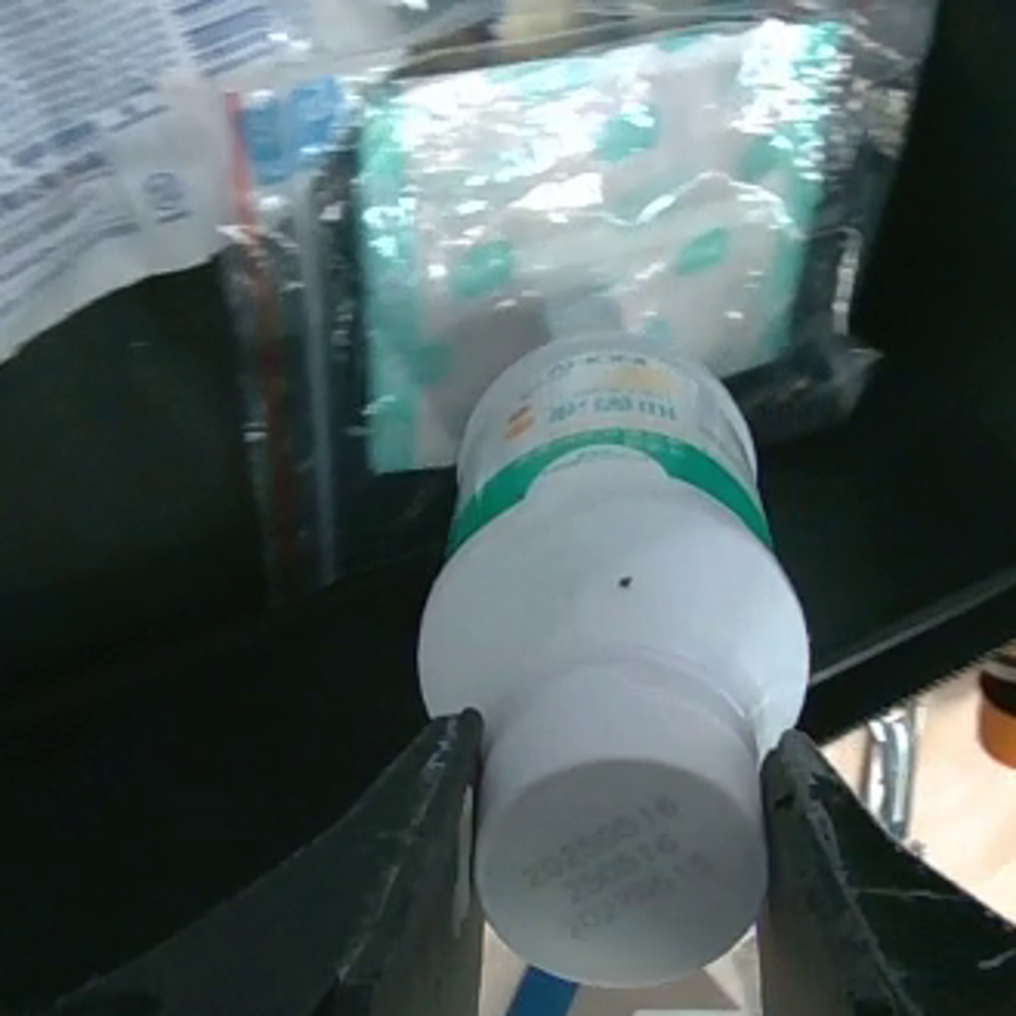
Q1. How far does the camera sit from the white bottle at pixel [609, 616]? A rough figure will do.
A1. I'd say 6 inches.

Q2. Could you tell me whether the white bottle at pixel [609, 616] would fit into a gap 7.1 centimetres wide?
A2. yes

